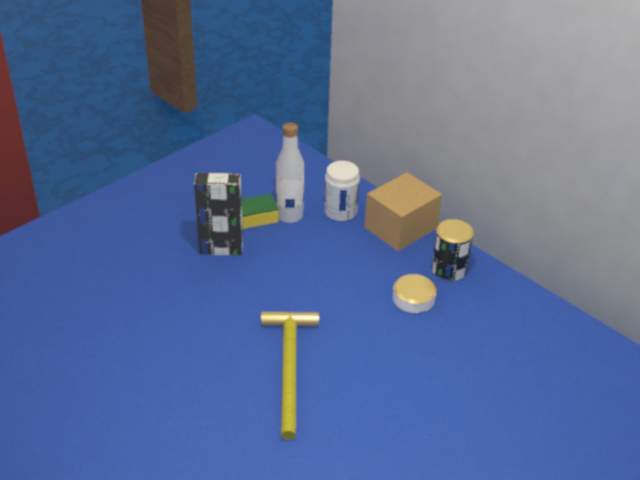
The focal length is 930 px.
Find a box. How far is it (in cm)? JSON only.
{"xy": [402, 211], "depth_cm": 194.5}
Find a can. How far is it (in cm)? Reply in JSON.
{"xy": [414, 293], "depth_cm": 184.1}
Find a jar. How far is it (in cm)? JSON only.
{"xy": [341, 191], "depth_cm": 200.6}
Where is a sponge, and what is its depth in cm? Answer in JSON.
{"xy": [259, 211], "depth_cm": 202.2}
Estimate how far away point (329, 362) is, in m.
1.741
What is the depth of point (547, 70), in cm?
202.3
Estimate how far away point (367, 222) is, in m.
2.034
